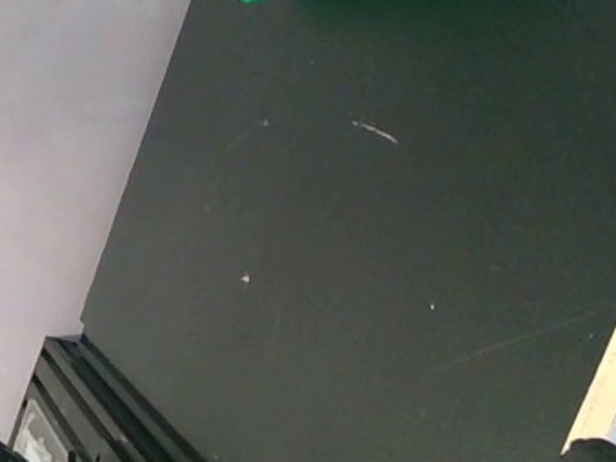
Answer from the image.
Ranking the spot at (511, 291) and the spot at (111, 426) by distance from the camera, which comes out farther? the spot at (111, 426)
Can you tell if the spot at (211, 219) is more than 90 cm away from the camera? no
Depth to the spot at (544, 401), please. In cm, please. 29.1 cm
